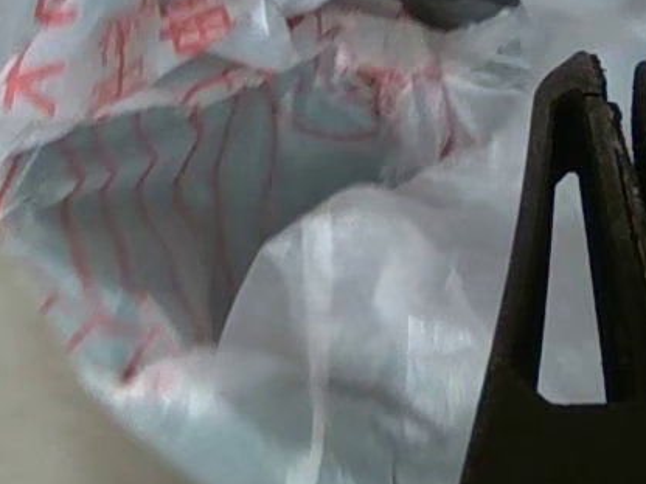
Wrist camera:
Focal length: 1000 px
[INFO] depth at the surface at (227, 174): 0.36 metres.
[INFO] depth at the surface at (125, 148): 0.34 metres.
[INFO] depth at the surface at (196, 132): 0.36 metres.
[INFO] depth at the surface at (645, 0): 0.21 metres.
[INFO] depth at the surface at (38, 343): 0.83 metres.
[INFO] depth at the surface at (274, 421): 0.33 metres.
